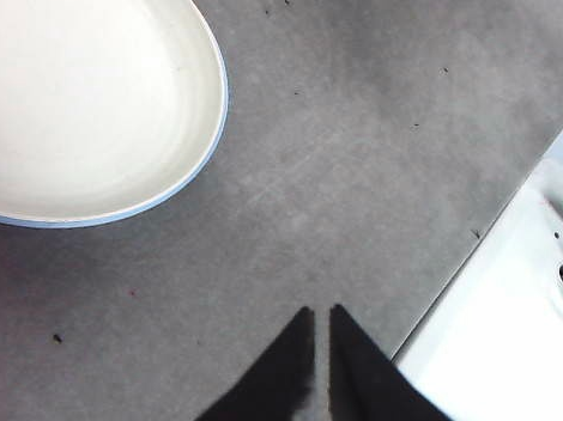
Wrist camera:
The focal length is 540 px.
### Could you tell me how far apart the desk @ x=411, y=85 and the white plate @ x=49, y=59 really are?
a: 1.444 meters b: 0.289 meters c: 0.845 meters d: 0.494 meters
b

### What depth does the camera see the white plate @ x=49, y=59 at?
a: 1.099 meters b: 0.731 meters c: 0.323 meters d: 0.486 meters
c

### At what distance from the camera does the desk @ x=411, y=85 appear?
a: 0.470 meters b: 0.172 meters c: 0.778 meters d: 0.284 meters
a

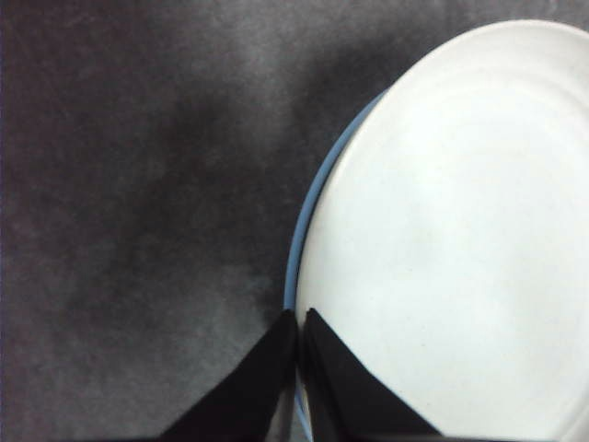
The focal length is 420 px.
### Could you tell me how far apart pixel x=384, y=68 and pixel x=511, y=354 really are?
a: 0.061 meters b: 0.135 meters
b

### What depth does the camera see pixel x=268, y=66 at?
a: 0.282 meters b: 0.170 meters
b

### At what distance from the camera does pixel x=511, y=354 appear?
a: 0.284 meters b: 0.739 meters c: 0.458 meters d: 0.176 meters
d

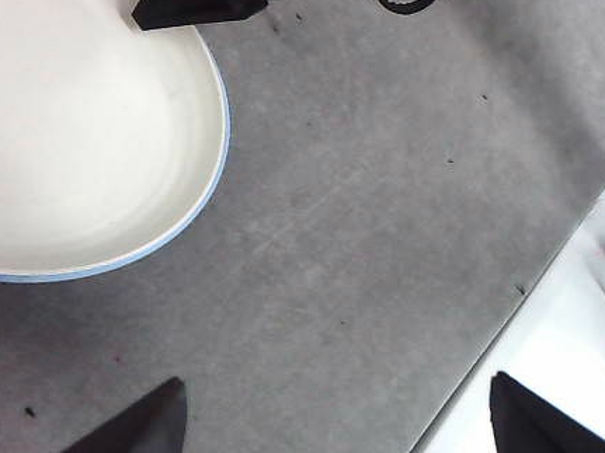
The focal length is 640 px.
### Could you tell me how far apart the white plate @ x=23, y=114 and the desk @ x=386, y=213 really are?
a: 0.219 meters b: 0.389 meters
a

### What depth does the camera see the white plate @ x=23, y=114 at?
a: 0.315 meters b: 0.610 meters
a

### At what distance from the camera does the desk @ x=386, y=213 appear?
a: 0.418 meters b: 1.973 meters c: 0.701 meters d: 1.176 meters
a

